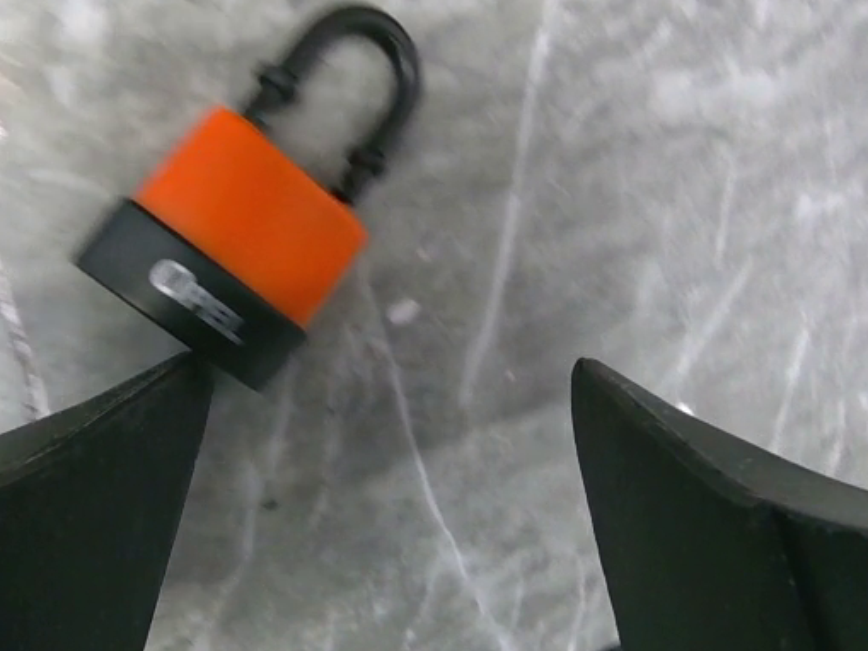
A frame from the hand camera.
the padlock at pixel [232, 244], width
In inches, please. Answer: ~1.6 in
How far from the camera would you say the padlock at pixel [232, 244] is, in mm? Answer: ~130 mm
